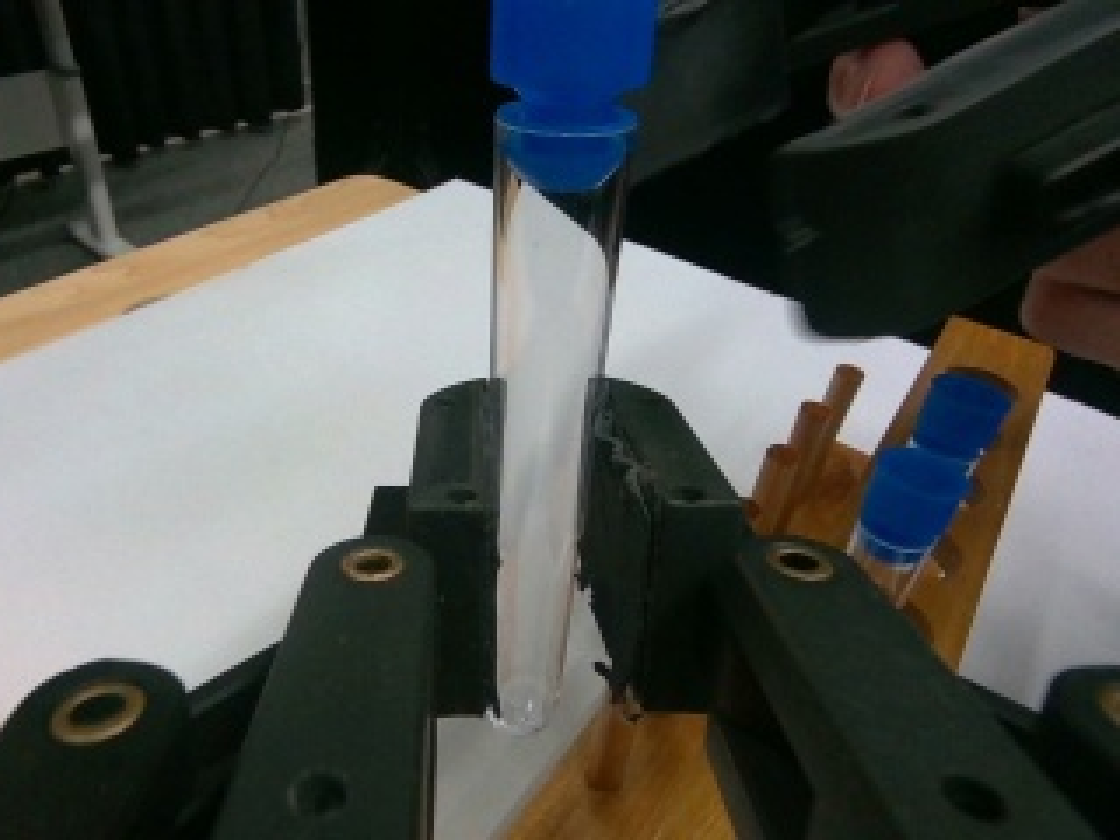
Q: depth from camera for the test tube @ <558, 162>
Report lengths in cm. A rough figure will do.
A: Approximately 6 centimeters.
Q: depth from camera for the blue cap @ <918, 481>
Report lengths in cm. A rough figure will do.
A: Approximately 14 centimeters.
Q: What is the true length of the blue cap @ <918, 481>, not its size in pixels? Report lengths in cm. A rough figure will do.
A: Approximately 2 centimeters.
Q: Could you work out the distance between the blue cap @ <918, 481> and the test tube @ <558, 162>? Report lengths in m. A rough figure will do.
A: Approximately 0.12 meters.
